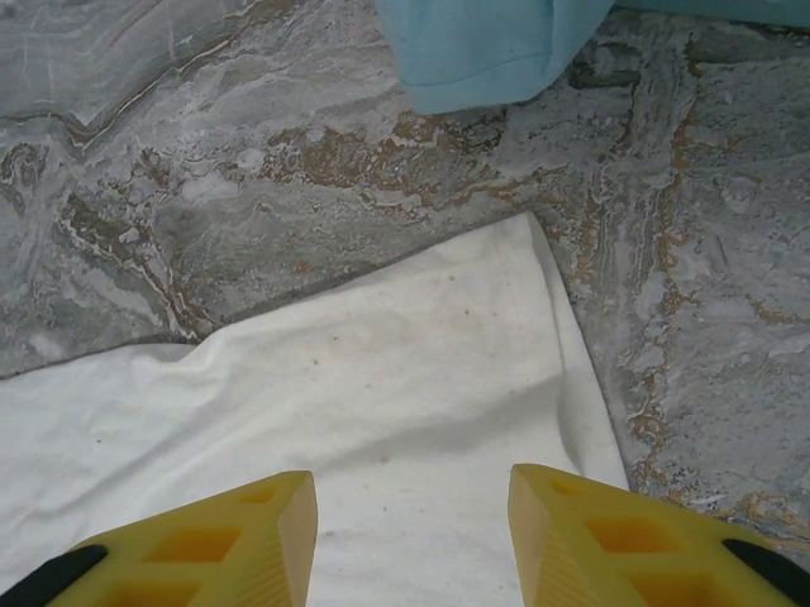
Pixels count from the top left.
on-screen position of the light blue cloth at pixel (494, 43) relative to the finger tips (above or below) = above
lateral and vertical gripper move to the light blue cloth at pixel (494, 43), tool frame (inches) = 1 right / 3 up
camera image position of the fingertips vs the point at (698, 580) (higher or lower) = higher
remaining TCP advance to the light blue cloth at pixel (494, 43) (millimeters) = 100
